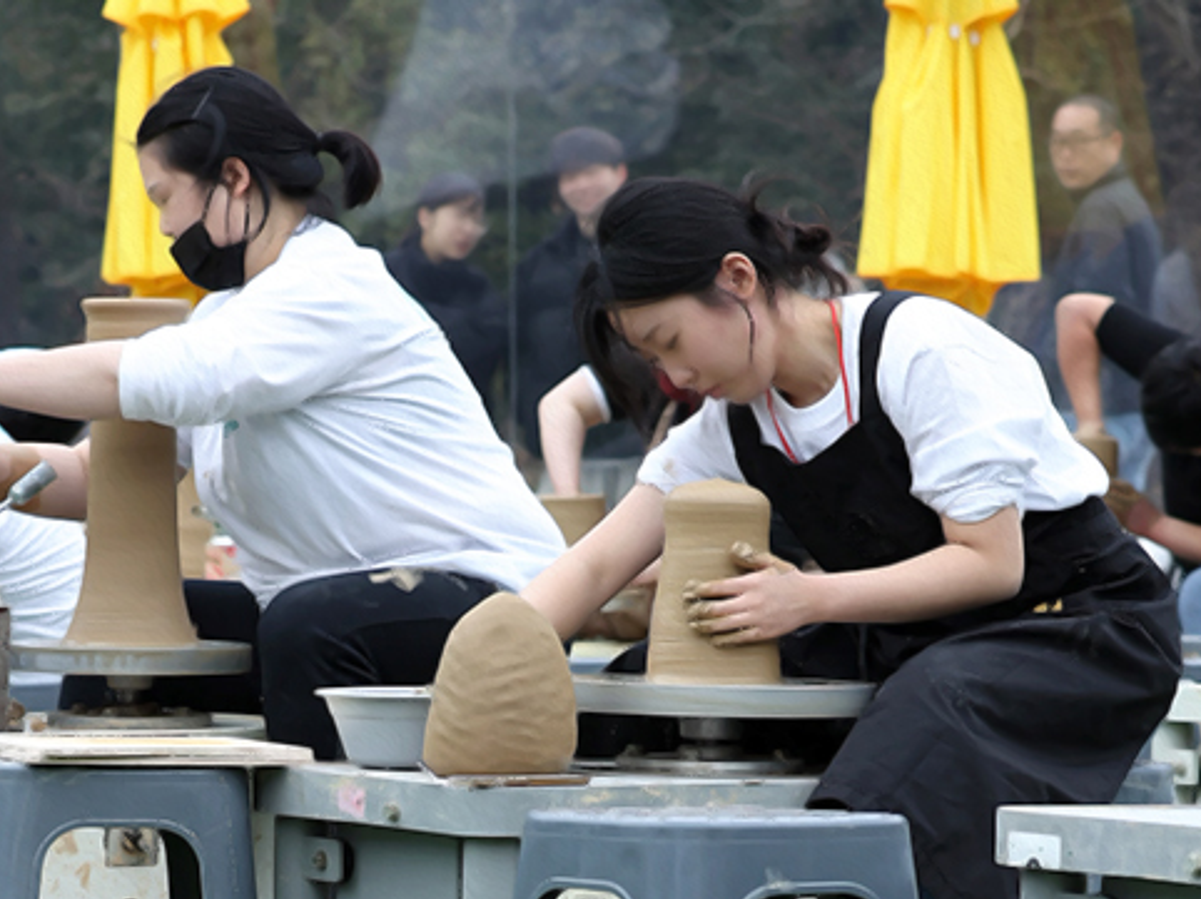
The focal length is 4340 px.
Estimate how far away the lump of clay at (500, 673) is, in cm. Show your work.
Endpoints: (500, 592), (500, 775)
Real size ≈ 19.4 cm
Apparent size = 775 - 592 = 183 px
Distance from the camera = focal length * real size / apparent size = 4340 * 19.4 / 183 = 460.1 cm
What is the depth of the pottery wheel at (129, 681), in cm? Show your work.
Endpoints: (12, 666), (253, 663)
Real size ≈ 31.9 cm
Apparent size = sqrt((253 - 12)^2 + (666 - 663)^2) = 241 px
Distance from the camera = focal length * real size / apparent size = 4340 * 31.9 / 241 = 574.5 cm
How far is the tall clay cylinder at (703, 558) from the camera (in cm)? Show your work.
Endpoints: (713, 479), (712, 684)
Real size ≈ 24.1 cm
Apparent size = sqrt((713 - 712)^2 + (684 - 479)^2) = 205 px
Distance from the camera = focal length * real size / apparent size = 4340 * 24.1 / 205 = 510.2 cm
